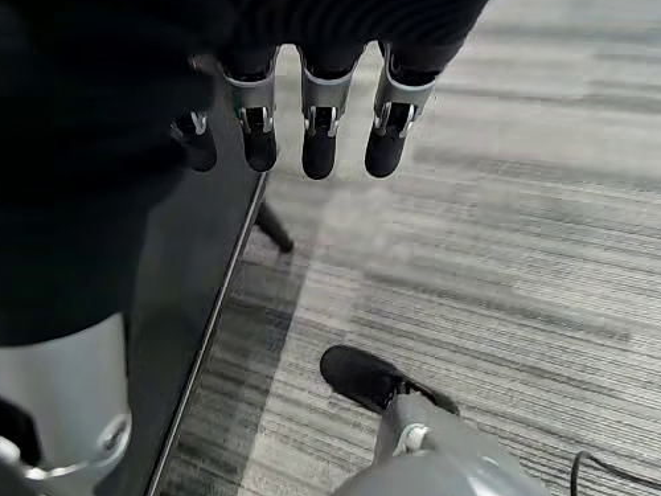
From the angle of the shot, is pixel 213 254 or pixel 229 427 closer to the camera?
pixel 213 254

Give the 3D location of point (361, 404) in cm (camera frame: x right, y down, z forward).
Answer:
(4.1, 21.3, 57.0)

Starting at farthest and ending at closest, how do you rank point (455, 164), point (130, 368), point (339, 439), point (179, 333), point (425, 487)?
point (455, 164) > point (339, 439) > point (179, 333) > point (130, 368) > point (425, 487)

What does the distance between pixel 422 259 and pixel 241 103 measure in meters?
0.514

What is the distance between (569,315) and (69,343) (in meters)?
0.625

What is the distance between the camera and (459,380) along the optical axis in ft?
1.860

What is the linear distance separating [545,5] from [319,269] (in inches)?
22.79

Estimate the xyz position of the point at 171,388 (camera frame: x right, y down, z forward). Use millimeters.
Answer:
(-136, 120, 341)

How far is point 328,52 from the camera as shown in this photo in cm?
9.8

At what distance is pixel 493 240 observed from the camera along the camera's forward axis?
627 mm

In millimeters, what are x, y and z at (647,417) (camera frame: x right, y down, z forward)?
(369, 200, 525)

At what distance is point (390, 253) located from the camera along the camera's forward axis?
0.644 metres

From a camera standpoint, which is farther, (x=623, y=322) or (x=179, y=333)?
(x=623, y=322)

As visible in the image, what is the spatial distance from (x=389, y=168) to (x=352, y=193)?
51.9 cm

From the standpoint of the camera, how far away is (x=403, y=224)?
0.657m

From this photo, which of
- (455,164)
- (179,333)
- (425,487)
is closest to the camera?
(425,487)

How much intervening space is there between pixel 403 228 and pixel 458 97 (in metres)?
0.244

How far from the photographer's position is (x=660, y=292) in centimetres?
57.1

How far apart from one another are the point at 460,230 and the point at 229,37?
607 mm

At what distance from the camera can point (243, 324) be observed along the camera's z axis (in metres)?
0.640

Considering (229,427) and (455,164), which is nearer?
(229,427)

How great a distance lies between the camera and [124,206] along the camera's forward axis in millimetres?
62

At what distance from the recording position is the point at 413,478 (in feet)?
0.527
